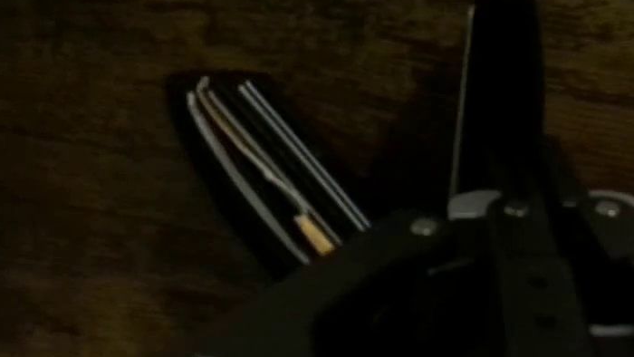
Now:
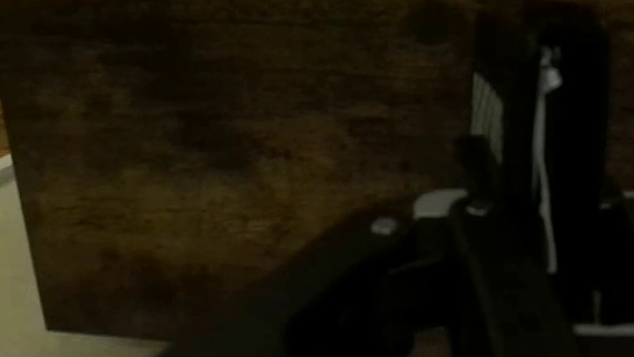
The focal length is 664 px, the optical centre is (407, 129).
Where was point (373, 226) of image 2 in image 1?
on the gripper
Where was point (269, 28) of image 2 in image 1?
[69, 148]
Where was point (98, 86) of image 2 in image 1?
out of view
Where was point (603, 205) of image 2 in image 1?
on the gripper
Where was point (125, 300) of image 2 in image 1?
out of view
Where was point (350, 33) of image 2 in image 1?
[181, 168]
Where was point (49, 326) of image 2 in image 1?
out of view
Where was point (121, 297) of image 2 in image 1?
out of view
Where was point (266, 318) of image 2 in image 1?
on the gripper
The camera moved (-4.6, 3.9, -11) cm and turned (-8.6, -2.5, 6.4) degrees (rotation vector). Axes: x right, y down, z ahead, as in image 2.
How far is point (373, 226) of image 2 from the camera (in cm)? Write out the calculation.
Match in image 1: it moves with the camera, so can't triangulate
Depth by eye ≈ 12.1 cm
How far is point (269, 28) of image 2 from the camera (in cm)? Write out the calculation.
Match in image 1: (69, 148)
Lens distortion: small
With the camera's turn undone = (69, 148) rotated by (8.6, 2.5, -6.4) degrees = (102, 84)
Parallax in x = 102 − 269 = -167 px
Pixels from centre = 102 − 407 = -305 px
Depth = (focal length × move right − pixels from centre × move ahead) ÷ parallax = (664 × (-4.6) − (-305) × (-11)) ÷ (-167) = (-3054.4 − 3355) ÷ (-167) = -6409.4 ÷ (-167) = 38.4 cm
